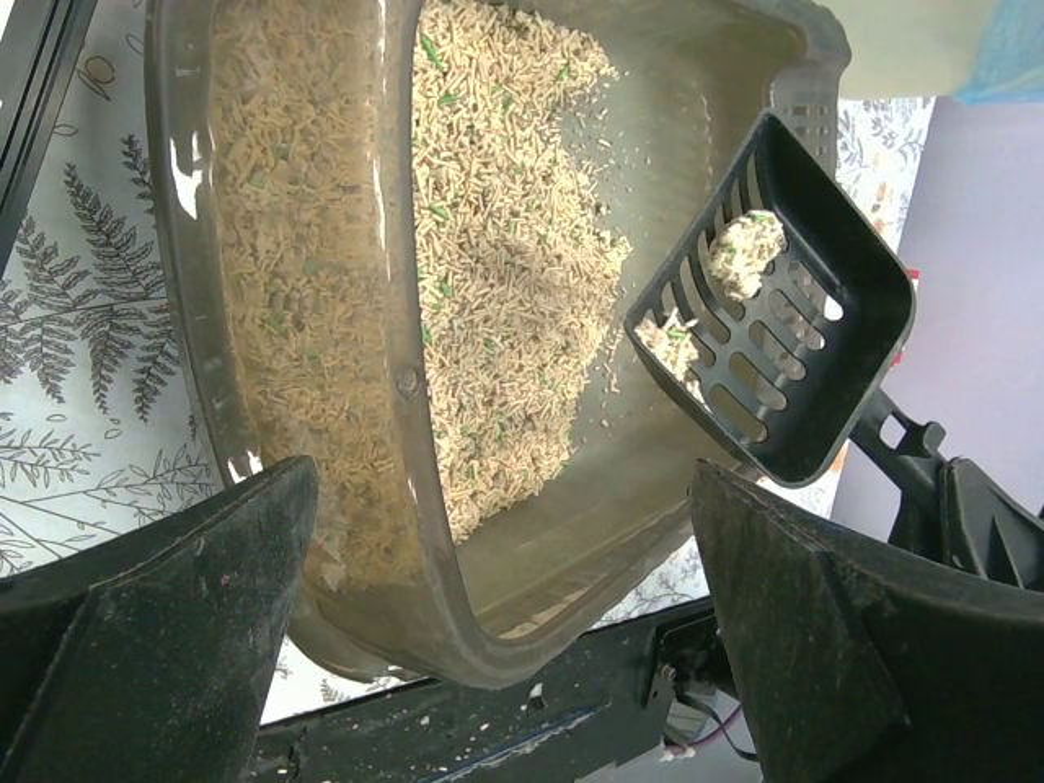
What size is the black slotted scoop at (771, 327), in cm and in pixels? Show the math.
Physical span ~ 10.2 cm
Edge pixels: (703, 428), (854, 205)
Apparent span = sqrt((854 - 703)**2 + (428 - 205)**2) = 269 px
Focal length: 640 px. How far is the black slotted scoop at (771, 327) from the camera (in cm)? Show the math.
Depth = focal length * physical span / apparent span = 640 * 10.2 / 269 = 24.3 cm
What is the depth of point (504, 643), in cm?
19.1
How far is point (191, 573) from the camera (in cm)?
9.2
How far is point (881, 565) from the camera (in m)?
0.084
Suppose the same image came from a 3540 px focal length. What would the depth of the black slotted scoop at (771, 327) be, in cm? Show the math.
Depth = focal length * physical span / apparent span = 3540 * 10.2 / 269 = 134.2 cm
